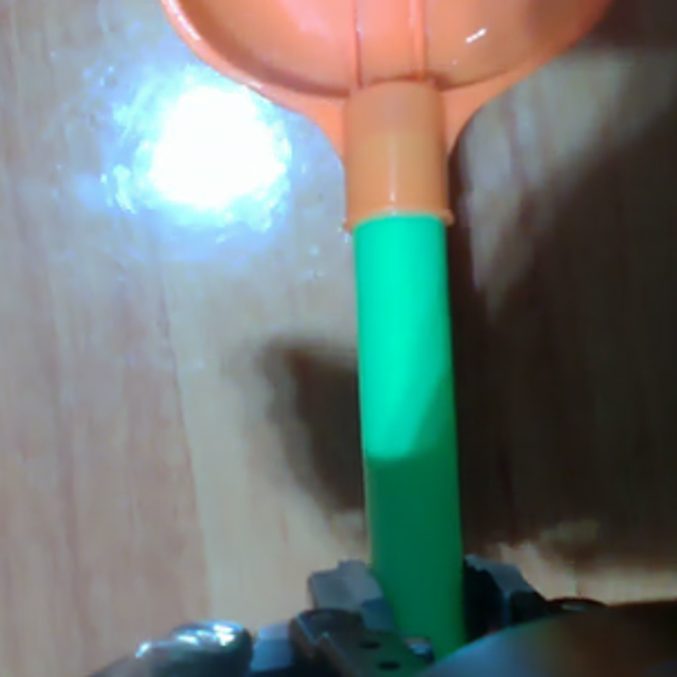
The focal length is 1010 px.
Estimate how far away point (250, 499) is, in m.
0.275
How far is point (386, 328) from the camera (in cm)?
18.5
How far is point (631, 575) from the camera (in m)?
0.267
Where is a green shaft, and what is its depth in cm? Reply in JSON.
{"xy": [399, 241], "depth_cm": 18.6}
